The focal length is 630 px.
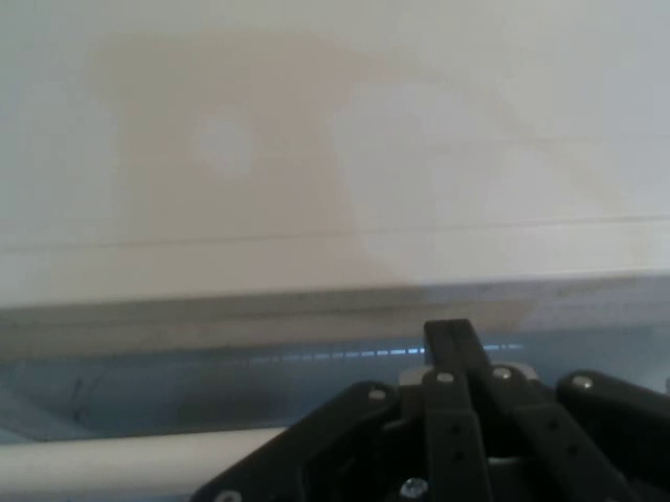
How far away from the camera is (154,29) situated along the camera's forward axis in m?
0.258

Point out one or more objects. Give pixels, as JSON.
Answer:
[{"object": "handle", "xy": [126, 462]}]

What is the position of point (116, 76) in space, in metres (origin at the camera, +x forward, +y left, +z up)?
(0.249, 0.085, 0.068)

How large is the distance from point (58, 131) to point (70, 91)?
0.018 metres

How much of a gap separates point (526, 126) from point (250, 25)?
0.383 ft

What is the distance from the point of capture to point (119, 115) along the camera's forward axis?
0.242 m

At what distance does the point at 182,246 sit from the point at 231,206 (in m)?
0.022

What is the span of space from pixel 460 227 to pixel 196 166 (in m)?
0.098

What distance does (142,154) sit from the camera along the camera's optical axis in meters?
0.235

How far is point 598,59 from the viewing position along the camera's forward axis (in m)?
0.254

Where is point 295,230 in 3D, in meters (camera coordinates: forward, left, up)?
(0.223, 0.014, 0.007)

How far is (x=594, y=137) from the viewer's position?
9.40 inches

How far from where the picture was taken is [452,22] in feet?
0.854

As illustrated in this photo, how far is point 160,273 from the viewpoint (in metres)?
0.216

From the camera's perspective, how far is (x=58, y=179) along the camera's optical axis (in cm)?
23.0
